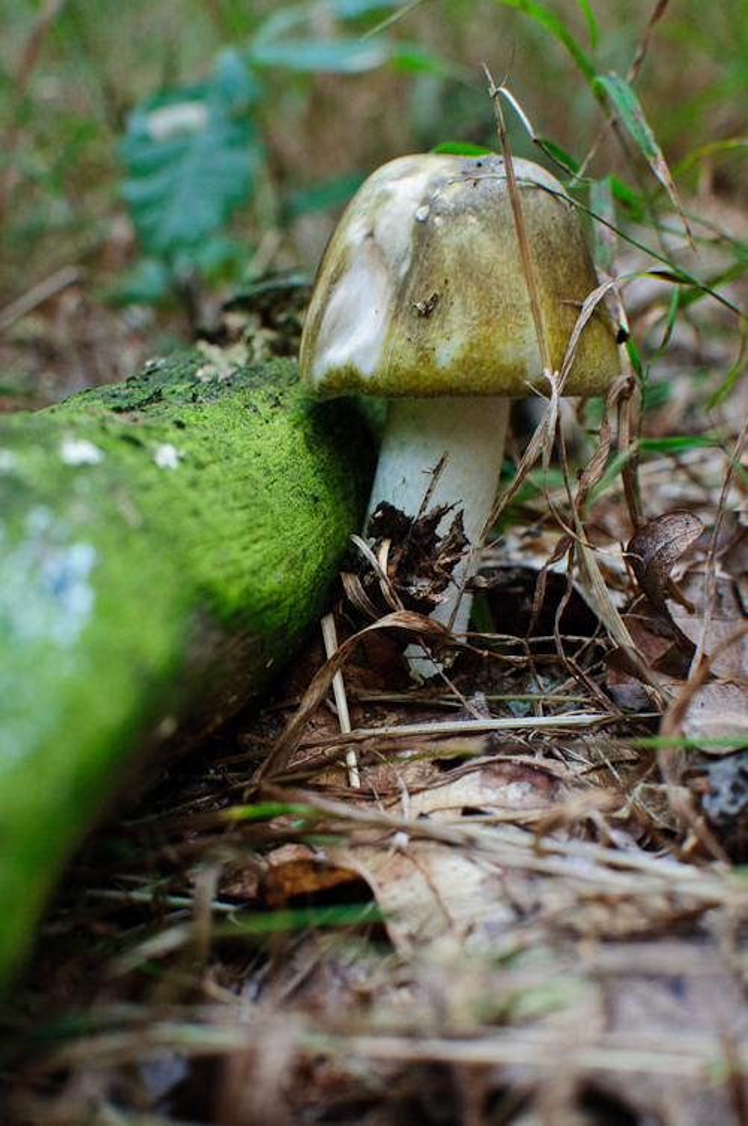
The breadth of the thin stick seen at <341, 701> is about 0.1 in.
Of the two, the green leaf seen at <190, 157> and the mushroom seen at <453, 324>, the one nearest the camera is the mushroom.
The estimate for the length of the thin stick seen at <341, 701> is 1.5 in.
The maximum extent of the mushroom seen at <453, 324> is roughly 3.6 in.
